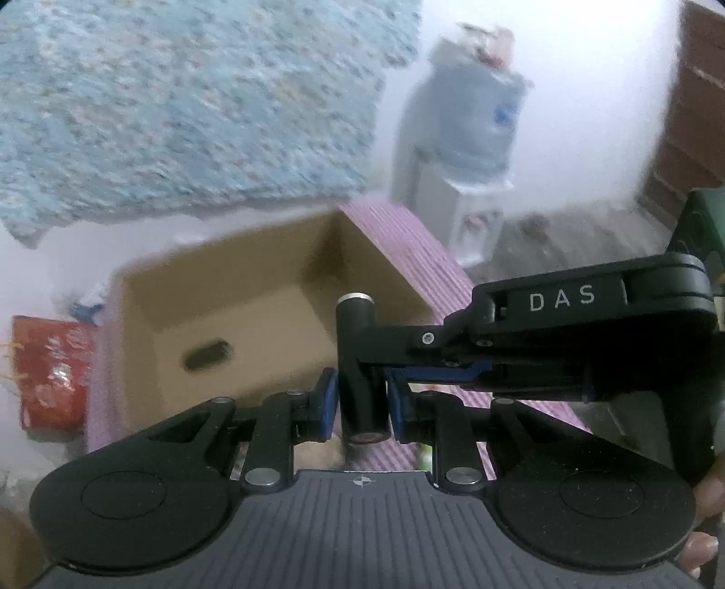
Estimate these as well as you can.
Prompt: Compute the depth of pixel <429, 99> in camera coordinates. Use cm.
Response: 97.1

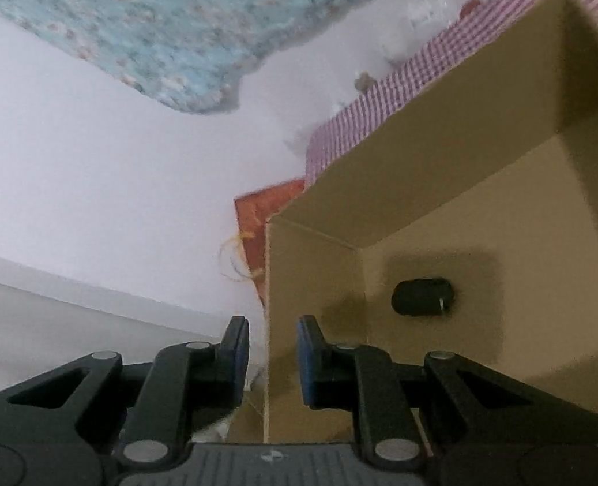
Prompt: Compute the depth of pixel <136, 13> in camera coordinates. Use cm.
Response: 81.9

